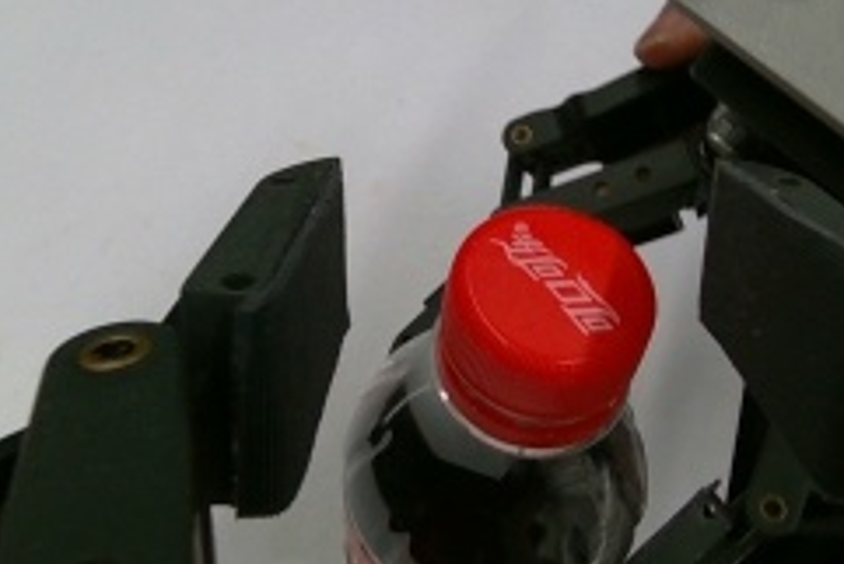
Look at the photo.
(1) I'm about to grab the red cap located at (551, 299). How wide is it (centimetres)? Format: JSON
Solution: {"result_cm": 3.1}
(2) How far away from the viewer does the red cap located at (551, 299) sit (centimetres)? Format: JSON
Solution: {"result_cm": 11.7}
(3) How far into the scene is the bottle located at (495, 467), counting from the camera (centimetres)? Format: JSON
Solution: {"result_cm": 13.3}
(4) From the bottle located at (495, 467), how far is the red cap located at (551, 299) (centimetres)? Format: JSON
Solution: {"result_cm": 3.6}
